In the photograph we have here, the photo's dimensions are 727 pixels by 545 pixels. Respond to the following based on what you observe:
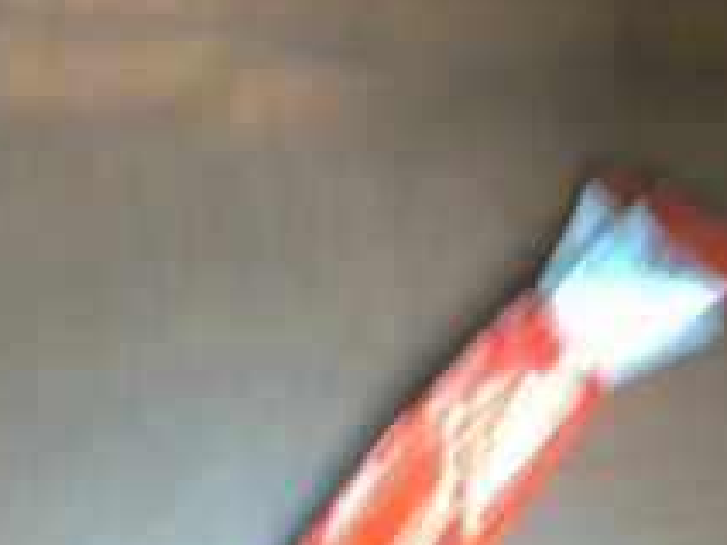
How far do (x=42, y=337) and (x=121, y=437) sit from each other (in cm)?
2.6

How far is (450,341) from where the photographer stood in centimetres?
21.9

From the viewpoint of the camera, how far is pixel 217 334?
0.734ft

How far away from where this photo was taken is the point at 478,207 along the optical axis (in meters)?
0.220

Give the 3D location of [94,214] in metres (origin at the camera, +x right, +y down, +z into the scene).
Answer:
(-0.054, -0.011, 0.228)

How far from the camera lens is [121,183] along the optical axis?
0.228 m

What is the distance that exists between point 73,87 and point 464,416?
0.337ft

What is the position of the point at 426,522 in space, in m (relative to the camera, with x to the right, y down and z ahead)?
(0.013, 0.050, 0.216)

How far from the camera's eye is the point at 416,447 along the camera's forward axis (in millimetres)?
217

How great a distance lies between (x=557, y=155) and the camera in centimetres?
21.8

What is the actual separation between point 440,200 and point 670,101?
0.048 metres

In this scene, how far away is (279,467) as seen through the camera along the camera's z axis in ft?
0.725

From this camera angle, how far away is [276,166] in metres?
0.224

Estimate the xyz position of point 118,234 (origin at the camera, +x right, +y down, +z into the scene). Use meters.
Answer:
(-0.049, -0.007, 0.227)

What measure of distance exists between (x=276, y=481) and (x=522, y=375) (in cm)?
5.3

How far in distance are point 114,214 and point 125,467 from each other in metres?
0.051

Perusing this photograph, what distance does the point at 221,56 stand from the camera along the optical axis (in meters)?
0.227

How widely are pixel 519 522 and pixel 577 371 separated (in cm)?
3.2
